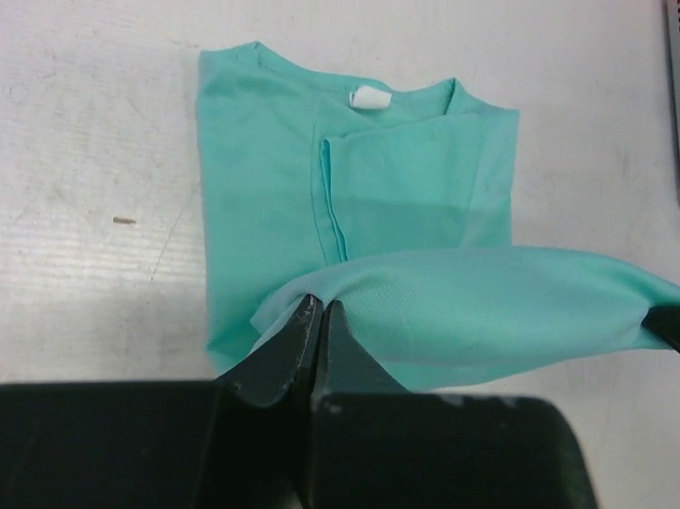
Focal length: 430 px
Assess if the point at (40, 349) is at a larger distance from the camera than the point at (604, 119).
Answer: no
Assess if the point at (43, 167) is at a larger distance from the camera than the point at (75, 434).
Answer: yes
Could you check if the point at (577, 135) is closer to the camera than 200 mm?
Answer: no
I'd like the distance from the camera to the point at (577, 95). Answer in millimeters.
Answer: roughly 427 mm
What distance is there between the point at (577, 135) and the point at (604, 119)? Answer in millimeters.
Answer: roughly 48 mm
Estimate depth: the point at (595, 28). Answer in millimeters.
Answer: roughly 446 mm
Give the 3D distance separating the point at (577, 95) and the point at (595, 28). Answer in millimeters.
Answer: roughly 85 mm
